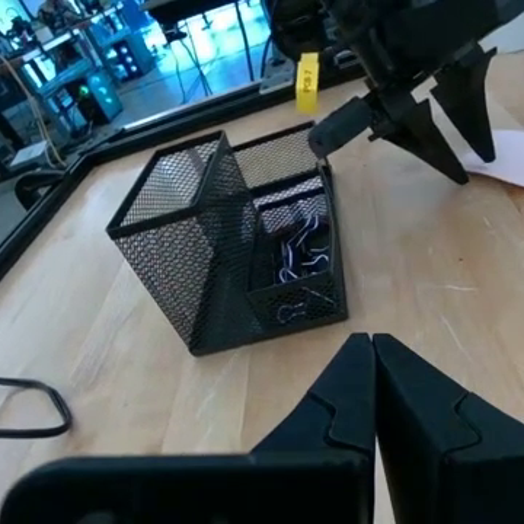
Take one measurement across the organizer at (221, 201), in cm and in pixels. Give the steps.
Actual span ≈ 13.9 cm
Opposite edges: (202, 136), (254, 340)
Apparent span = √((254 − 202)² + (340 − 136)²) = 211 px
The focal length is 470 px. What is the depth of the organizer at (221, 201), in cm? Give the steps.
Distance = focal length × actual span / apparent span = 470 × 13.9 / 211 = 31.0 cm
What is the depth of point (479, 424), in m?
0.06
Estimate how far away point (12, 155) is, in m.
3.71
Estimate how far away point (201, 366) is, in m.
0.29
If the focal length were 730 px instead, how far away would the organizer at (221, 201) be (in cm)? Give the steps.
Distance = focal length × actual span / apparent span = 730 × 13.9 / 211 = 48.1 cm
